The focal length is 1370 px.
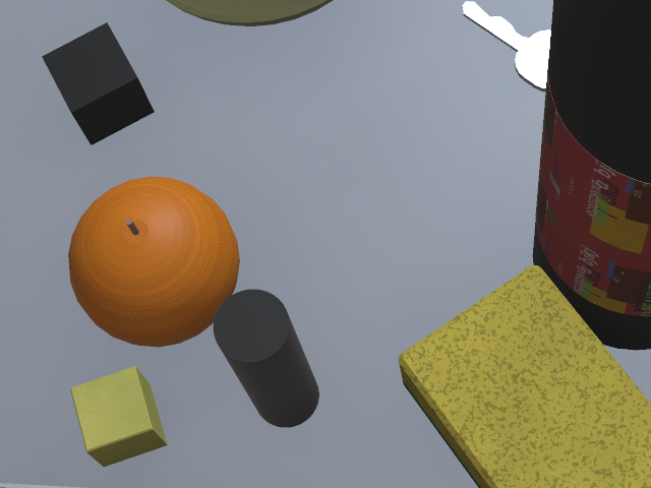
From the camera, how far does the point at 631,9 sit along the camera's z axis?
1.104 ft

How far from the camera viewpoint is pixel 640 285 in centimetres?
45.7

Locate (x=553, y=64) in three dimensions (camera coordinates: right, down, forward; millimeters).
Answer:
(63, -50, 383)

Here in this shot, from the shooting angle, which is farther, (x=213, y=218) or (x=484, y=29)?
(x=484, y=29)

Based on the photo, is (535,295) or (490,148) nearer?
(535,295)

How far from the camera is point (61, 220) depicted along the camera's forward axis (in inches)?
22.38

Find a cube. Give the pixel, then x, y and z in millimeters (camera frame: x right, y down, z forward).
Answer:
[118, 417], at (-77, 64, 507)

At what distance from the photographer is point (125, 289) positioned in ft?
1.621

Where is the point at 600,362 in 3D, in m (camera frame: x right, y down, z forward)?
(0.098, 0.042, 0.489)

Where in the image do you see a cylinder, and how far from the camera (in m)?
[267,357], 0.445 m

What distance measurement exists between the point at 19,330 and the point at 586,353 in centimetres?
22.5

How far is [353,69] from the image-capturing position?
22.82 inches

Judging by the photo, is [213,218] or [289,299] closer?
[213,218]

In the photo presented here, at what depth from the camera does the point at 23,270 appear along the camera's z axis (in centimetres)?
56.2

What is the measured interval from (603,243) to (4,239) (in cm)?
25.8

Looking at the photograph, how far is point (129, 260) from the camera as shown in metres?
0.494

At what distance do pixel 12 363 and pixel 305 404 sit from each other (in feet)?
0.409

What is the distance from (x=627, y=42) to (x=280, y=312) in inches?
6.24

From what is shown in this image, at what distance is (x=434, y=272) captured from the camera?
1.778 feet
